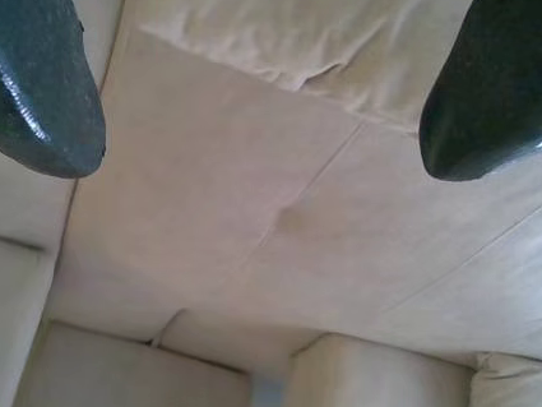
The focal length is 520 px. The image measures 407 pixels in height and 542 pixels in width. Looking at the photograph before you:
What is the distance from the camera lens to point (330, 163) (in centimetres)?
66.6

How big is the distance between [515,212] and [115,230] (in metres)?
0.579

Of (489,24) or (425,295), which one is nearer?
(489,24)

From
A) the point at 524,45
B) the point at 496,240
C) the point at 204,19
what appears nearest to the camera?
the point at 524,45

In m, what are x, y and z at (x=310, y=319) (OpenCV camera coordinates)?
(0.067, 0.204, 0.924)

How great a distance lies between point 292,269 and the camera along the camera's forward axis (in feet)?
2.767

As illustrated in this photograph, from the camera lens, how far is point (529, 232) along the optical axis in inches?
29.95

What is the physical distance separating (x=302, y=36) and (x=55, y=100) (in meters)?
0.313

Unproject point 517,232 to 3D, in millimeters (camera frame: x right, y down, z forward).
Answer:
(342, 41, 763)

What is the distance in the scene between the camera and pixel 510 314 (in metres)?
0.891

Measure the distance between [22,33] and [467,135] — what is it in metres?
0.072

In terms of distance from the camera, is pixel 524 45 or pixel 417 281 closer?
pixel 524 45

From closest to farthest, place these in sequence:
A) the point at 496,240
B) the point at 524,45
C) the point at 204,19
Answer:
the point at 524,45, the point at 204,19, the point at 496,240

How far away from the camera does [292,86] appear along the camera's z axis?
15.87 inches

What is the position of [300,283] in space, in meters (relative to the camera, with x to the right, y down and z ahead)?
(0.046, 0.133, 0.866)

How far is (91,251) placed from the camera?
841 mm

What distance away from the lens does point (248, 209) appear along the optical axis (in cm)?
73.7

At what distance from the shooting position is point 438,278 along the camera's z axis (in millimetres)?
847

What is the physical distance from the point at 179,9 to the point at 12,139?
329mm

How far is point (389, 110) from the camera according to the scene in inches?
15.34

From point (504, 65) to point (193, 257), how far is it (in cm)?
77.0

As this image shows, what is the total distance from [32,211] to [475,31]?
0.824m

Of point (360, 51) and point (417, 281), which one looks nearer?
point (360, 51)
